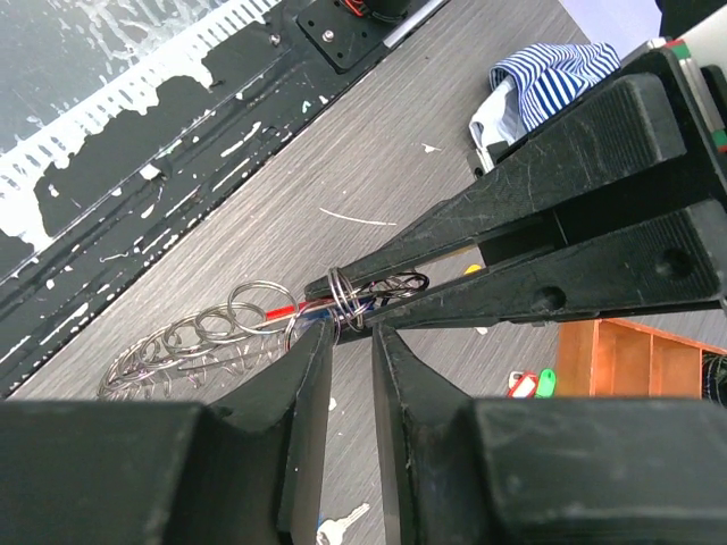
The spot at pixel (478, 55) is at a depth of 52cm.
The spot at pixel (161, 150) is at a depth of 37cm.
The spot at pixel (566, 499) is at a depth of 3cm.
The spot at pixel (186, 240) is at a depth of 37cm.
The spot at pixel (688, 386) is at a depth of 52cm.
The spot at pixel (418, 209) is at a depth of 46cm.
